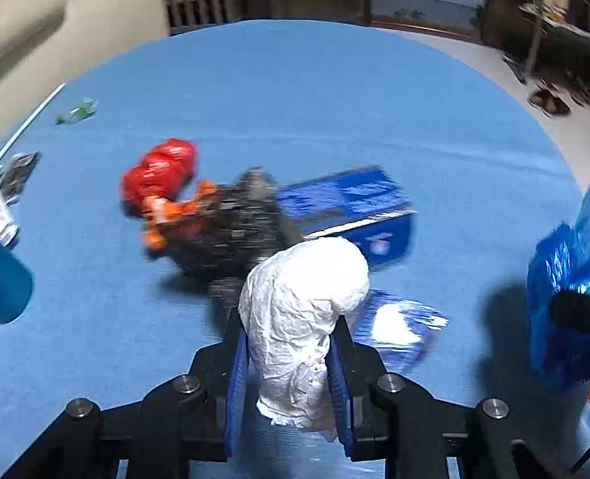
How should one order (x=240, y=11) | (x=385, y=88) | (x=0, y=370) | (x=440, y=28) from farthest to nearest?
(x=440, y=28), (x=240, y=11), (x=385, y=88), (x=0, y=370)

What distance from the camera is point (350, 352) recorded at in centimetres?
9.6

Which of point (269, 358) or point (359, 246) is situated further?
point (359, 246)

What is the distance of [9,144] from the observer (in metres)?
0.452

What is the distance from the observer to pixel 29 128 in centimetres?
47.8

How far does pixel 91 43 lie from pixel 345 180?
0.765m

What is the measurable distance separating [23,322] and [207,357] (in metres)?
0.284

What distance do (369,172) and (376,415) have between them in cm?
23.3

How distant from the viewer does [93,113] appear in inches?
18.53

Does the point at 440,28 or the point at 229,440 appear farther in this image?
the point at 440,28

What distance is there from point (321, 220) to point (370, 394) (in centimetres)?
18.0

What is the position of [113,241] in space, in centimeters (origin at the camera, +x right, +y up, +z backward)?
(-17.5, -0.3, -30.7)

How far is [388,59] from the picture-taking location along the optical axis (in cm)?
51.4

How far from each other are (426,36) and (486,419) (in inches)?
110.24

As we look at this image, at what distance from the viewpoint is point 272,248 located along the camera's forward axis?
234 mm

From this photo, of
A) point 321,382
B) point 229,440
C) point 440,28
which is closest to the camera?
point 229,440

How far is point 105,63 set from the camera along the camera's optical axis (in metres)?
0.615

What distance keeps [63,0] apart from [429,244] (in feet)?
2.809

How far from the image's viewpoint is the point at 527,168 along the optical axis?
0.341 metres

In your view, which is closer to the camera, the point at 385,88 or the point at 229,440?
the point at 229,440

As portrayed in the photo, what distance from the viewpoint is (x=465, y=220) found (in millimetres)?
301

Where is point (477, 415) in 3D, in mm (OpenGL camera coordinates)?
(44, -42, -68)

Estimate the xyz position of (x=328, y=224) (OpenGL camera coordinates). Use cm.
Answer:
(2.4, 1.1, -24.8)
